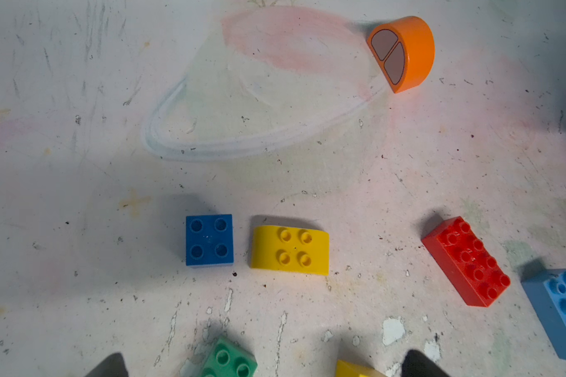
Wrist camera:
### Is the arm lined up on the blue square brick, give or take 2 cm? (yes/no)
No.

